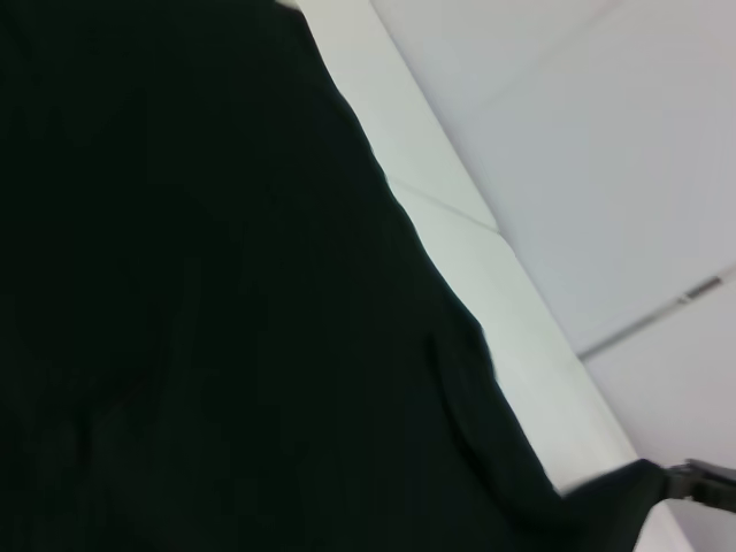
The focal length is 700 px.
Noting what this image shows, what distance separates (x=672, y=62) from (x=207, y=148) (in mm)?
708

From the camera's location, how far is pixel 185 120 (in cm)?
44.4

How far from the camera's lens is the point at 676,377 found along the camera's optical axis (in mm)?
888

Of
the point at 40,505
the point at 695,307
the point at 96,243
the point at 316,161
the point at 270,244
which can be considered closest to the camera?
the point at 40,505

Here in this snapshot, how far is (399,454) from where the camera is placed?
41.2cm

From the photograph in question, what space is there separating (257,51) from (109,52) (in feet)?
0.700

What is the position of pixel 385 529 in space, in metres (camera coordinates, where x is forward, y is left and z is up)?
(0.362, -0.013, -0.128)

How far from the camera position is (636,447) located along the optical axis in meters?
0.896

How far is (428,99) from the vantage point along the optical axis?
1080mm

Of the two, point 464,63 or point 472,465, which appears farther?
point 464,63

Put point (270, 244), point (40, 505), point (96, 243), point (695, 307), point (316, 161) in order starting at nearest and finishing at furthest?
1. point (40, 505)
2. point (96, 243)
3. point (270, 244)
4. point (316, 161)
5. point (695, 307)

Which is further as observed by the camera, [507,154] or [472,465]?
[507,154]

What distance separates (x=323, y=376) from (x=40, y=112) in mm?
197

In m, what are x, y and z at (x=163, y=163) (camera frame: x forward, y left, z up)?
(0.394, 0.110, 0.065)

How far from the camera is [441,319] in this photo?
59.6cm

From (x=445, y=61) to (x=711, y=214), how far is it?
0.440 m

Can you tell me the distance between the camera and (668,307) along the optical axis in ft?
2.938

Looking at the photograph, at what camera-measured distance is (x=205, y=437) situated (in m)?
0.296

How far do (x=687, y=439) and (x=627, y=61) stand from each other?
1.622 feet

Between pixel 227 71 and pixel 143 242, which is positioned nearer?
pixel 143 242

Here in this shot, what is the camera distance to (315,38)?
78.4cm

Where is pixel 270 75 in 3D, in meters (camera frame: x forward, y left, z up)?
(0.604, 0.077, 0.176)

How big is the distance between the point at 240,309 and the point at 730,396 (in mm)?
718
